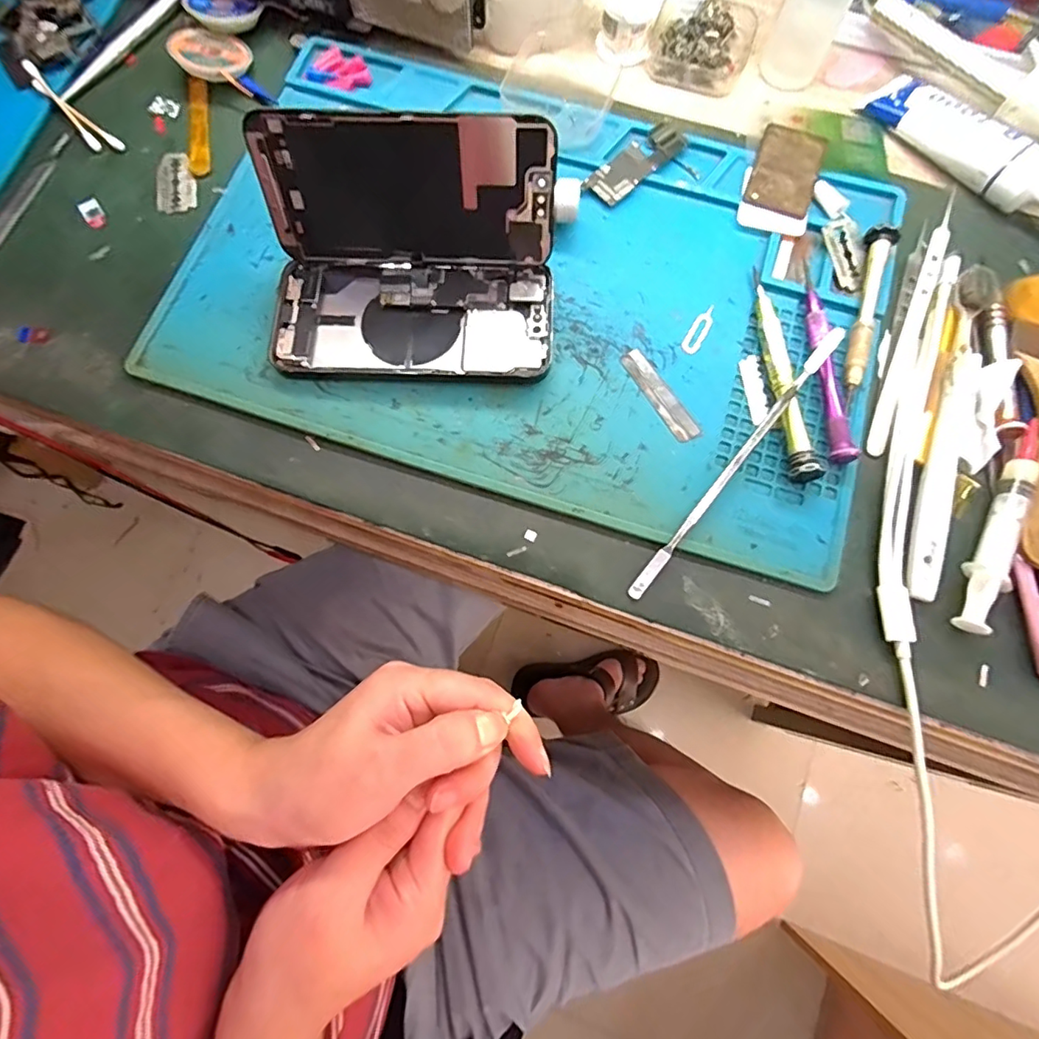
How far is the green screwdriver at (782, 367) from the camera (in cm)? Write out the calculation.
Edges: (754, 275), (812, 480)
Real span across the view ≈ 11.2 cm
Span in the image = √((812 - 754)² + (480 - 275)²) = 213 px
Focal length ≈ 540 px
Distance = focal length × real span / span in the image = 540 × 11.2 / 213 = 28.4 cm
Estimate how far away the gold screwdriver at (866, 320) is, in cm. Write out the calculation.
Edges: (886, 225), (845, 388)
Real span across the view ≈ 8.9 cm
Span in the image = √((886 - 845)² + (388 - 225)²) = 168 px
Distance = focal length × real span / span in the image = 540 × 8.9 / 168 = 28.6 cm
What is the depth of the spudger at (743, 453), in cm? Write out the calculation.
Edges: (840, 329), (629, 598)
Real span across the view ≈ 16.9 cm
Span in the image = √((840 - 629)² + (598 - 329)²) = 342 px
Distance = focal length × real span / span in the image = 540 × 16.9 / 342 = 26.7 cm
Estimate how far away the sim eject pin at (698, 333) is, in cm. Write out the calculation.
Edges: (713, 306), (685, 354)
Real span across the view ≈ 3.0 cm
Span in the image = √((713 - 685)² + (354 - 306)²) = 56 px
Distance = focal length × real span / span in the image = 540 × 3.0 / 56 = 28.9 cm
